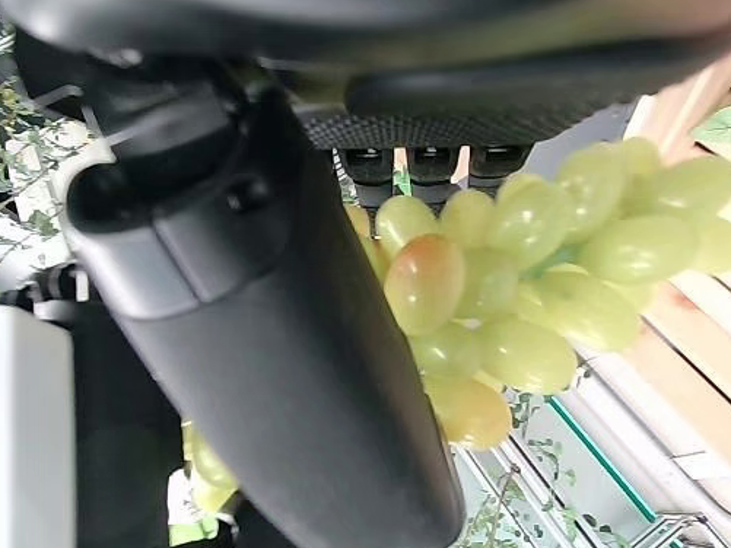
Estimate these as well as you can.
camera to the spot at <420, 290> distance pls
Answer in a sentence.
It's roughly 105 mm from the lens.
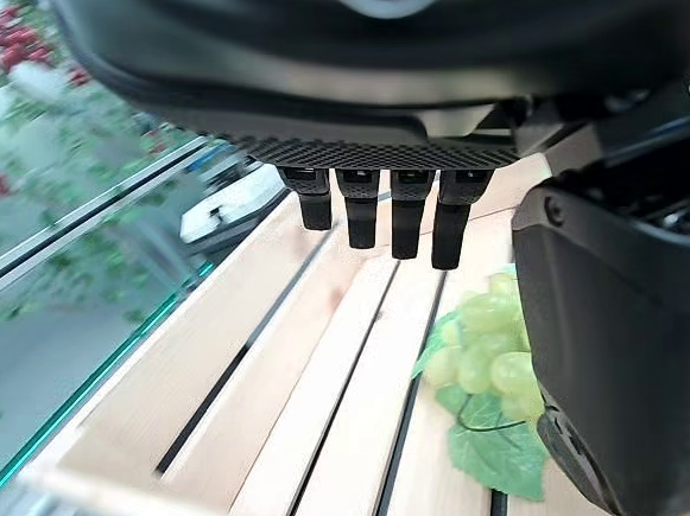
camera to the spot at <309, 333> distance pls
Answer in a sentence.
It's roughly 362 mm from the lens.
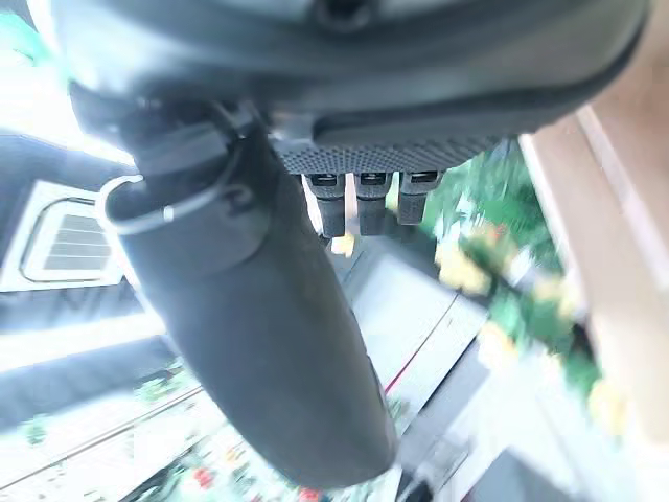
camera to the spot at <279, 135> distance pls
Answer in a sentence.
It's roughly 62 mm from the lens.
